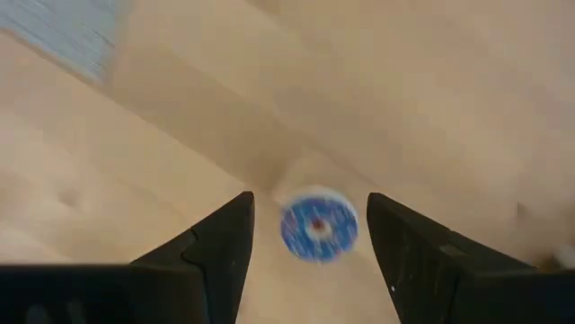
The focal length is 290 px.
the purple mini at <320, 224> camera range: 173mm
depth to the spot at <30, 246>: 230mm
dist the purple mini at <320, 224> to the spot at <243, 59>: 103mm
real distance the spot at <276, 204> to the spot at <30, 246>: 204mm
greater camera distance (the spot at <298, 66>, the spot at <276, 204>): the spot at <276, 204>
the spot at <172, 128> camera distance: 180mm
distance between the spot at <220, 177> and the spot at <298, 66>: 84mm
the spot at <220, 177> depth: 188mm
